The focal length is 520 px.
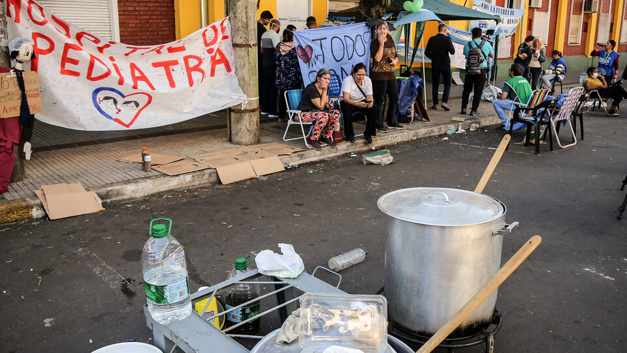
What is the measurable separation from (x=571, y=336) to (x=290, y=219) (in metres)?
3.05

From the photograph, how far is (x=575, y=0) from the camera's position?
913 inches

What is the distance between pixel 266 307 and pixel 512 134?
25.8ft

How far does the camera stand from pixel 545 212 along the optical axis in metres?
6.01

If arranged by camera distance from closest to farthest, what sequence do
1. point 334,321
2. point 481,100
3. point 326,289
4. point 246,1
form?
1. point 334,321
2. point 326,289
3. point 246,1
4. point 481,100

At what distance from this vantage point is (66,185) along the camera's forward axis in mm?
6113

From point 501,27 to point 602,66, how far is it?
294 cm

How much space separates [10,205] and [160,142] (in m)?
3.18

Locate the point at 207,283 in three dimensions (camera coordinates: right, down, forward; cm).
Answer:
(-87, 88, 430)

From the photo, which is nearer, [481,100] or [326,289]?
[326,289]

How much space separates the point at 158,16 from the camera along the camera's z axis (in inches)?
424

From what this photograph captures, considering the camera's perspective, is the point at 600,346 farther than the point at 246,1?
No

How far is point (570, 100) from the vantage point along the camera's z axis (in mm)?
8992

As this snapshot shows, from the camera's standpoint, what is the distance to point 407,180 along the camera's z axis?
24.1ft

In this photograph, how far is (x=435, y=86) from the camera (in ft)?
39.4

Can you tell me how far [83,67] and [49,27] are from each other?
0.60 metres

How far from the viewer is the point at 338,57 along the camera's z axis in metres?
9.66

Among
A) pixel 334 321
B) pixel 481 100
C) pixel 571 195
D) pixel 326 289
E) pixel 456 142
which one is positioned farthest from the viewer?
pixel 481 100

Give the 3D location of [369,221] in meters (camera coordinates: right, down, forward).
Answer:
(0.61, 0.49, 5.73)

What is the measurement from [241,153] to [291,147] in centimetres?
87

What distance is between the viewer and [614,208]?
6.16m

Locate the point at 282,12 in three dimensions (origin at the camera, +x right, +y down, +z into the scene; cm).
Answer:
(-77, -406, 1293)

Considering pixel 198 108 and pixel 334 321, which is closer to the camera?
pixel 334 321
